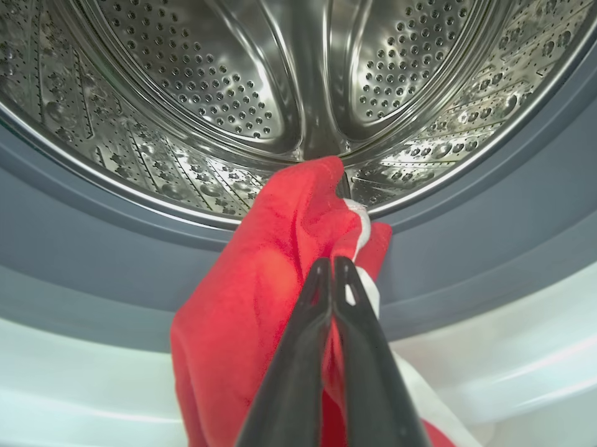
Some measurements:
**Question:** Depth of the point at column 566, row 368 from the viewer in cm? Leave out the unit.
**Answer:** 13.2

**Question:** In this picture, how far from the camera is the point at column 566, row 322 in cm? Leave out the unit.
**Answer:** 11.7

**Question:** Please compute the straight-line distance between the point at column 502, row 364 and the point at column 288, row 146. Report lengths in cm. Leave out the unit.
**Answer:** 34.5

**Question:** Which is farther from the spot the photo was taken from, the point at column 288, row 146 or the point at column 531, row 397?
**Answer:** point at column 288, row 146

